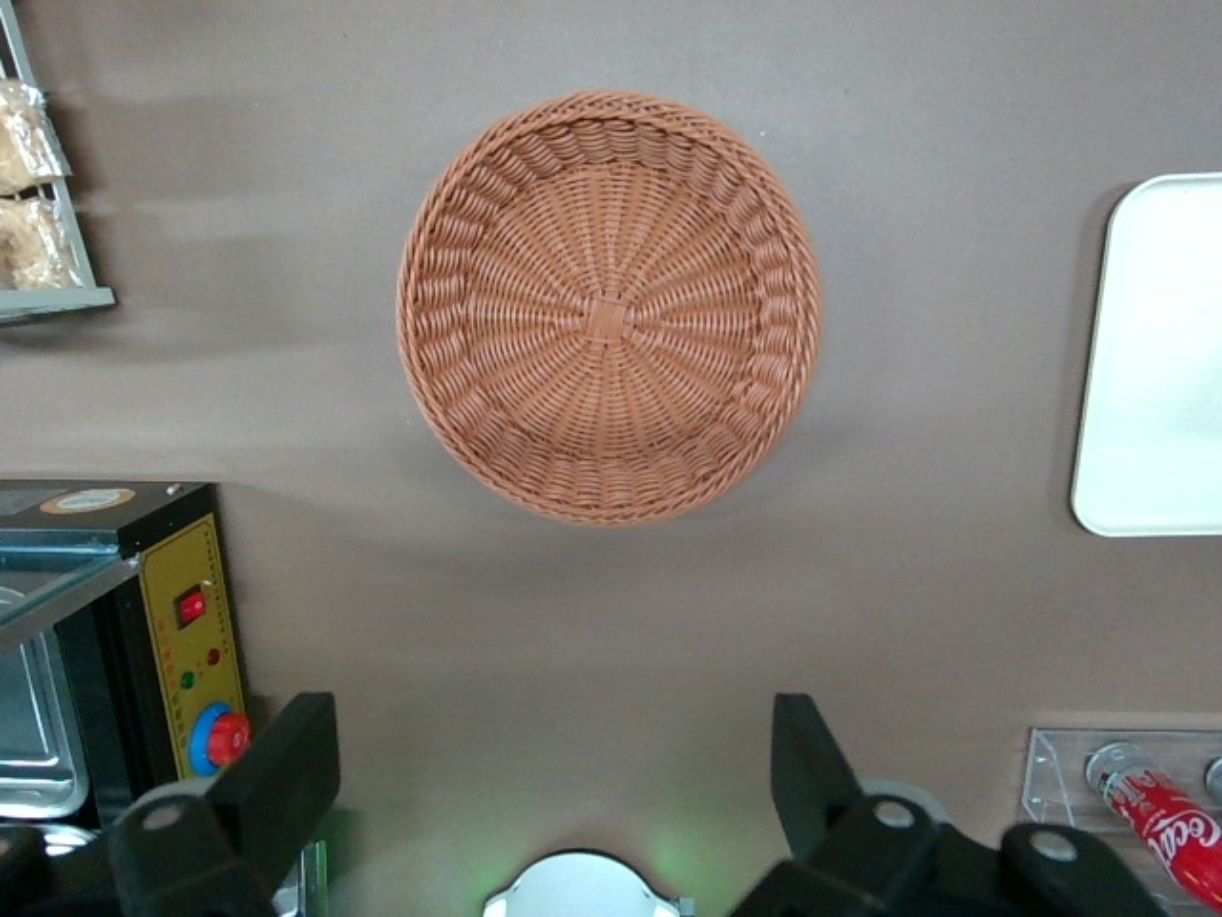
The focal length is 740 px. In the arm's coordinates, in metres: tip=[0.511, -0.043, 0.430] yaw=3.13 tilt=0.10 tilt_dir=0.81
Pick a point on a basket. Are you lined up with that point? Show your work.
Basket: at (610, 306)
Spot straight below the gripper: (635, 405)
Gap right in the image ≈ -0.019 m
Gap up in the image ≈ 0.074 m
Image right, in the arm's axes = (cos(yaw), sin(yaw)) = (cos(3.13), sin(3.13)) = (-1.000, 0.012)
Image up, in the arm's axes = (-sin(yaw), cos(yaw)) = (-0.012, -1.000)
Move = gap right × image right + gap up × image up = -0.019 × (-1.000, 0.012) + 0.074 × (-0.012, -1.000) = (0.018, -0.074) m
Target = tip + move = (0.511, -0.043) + (0.018, -0.074) = (0.529, -0.117) m
Length of the move = √(0.018² + (-0.074)²) = 0.076 m
Lined up (within 0.02 m)? 0.076 ≥ 0.02, so no
